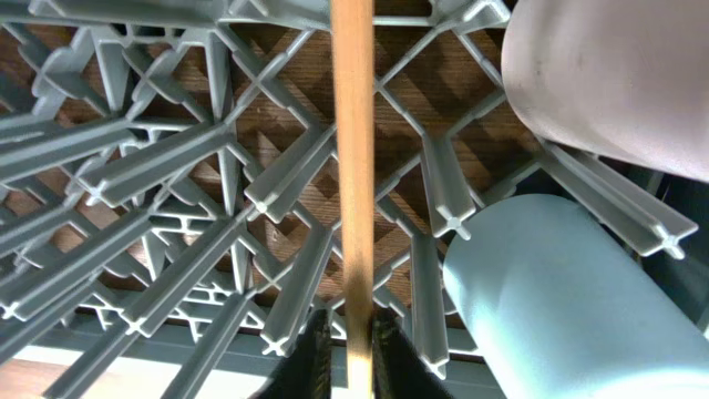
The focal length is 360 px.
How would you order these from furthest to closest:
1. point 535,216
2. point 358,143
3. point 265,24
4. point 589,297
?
point 265,24 > point 535,216 > point 589,297 > point 358,143

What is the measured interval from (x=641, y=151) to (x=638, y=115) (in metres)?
0.01

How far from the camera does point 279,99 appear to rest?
0.16 meters

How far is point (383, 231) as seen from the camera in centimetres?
20.2

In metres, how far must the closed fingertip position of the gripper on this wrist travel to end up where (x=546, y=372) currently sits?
0.06

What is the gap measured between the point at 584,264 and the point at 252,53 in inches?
6.35

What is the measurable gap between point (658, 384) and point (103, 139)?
0.749 feet

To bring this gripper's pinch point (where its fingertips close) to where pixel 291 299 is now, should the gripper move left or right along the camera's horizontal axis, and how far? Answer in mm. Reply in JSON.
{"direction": "left", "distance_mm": 23}

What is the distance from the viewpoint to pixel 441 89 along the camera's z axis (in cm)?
16.9

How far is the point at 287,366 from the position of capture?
0.212 feet

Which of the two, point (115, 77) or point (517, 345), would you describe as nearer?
point (517, 345)

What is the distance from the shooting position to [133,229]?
0.639 ft

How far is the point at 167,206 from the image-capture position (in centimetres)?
20.1

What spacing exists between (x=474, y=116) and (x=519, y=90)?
2.8 cm

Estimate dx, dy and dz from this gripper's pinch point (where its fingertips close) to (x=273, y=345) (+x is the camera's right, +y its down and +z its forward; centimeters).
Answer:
(-2.7, 1.6, 2.7)

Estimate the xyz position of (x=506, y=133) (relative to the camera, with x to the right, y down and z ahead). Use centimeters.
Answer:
(7.3, -3.2, 17.3)

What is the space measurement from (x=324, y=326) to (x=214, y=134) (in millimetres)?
120

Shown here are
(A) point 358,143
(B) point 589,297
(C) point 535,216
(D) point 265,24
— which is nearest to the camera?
(A) point 358,143

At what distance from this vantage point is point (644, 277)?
120mm

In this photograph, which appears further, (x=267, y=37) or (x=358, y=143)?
(x=267, y=37)

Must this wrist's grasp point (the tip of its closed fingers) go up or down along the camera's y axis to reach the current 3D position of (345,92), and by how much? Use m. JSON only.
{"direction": "up", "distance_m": 0.055}

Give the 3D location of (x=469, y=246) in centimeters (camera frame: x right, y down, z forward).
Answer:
(5.0, 2.0, 15.7)

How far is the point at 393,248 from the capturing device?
0.675 feet

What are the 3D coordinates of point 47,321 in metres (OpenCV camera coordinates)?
(-0.180, 0.071, 0.208)

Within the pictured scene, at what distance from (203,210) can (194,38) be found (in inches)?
3.48

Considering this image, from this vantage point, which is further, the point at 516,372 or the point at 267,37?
the point at 267,37

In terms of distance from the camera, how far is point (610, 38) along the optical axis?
0.08m
